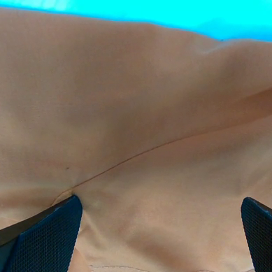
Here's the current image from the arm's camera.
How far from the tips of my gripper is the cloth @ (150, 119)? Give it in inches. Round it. 2 in
